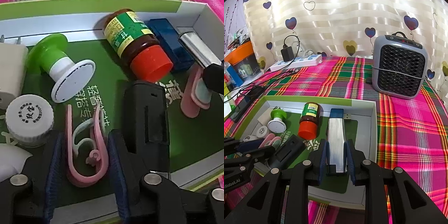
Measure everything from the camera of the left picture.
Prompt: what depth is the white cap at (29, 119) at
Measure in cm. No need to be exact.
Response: It's roughly 11 centimeters from the lens.

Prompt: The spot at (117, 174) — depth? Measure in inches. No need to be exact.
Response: It's about 3 inches away.

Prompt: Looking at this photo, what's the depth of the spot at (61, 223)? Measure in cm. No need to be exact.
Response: It's roughly 11 centimeters from the lens.

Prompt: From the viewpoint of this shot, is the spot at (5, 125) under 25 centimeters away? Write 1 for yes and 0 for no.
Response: 1

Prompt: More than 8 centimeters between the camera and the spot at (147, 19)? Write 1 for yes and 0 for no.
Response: 1

